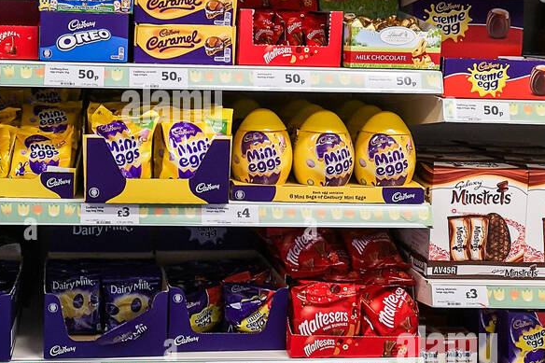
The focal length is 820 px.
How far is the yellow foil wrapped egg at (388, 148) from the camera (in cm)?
215.0
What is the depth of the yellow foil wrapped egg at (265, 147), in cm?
213.7
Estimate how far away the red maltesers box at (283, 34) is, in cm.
210.2
